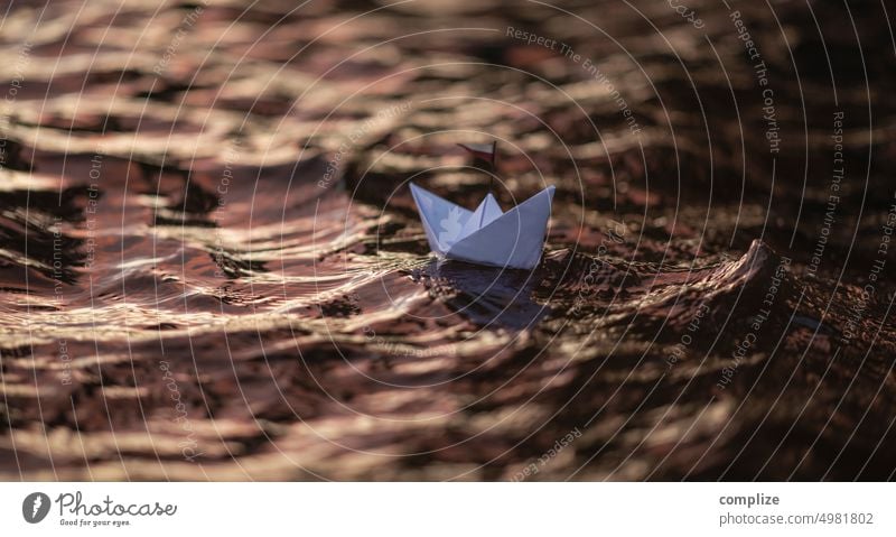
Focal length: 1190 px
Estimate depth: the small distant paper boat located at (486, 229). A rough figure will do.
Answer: about 62 in
